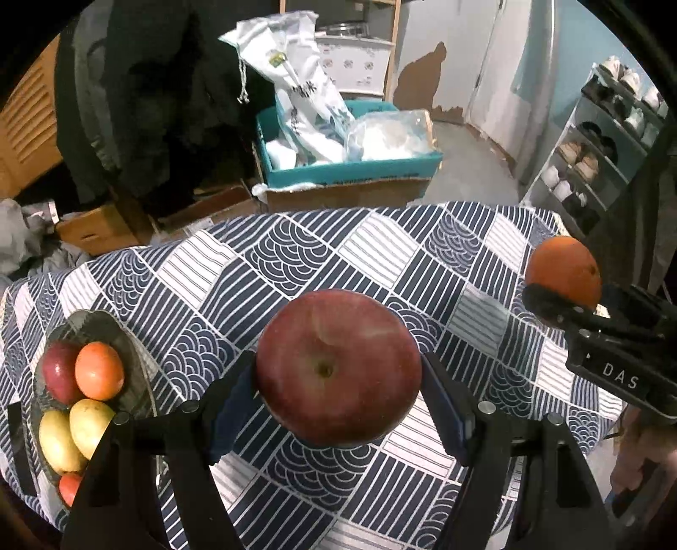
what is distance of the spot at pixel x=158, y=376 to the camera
about 20.7 cm
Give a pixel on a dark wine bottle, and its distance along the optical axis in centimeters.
no dark wine bottle in view
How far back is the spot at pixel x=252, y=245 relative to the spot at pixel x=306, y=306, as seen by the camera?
about 17.0 cm
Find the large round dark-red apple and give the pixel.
x=339, y=368
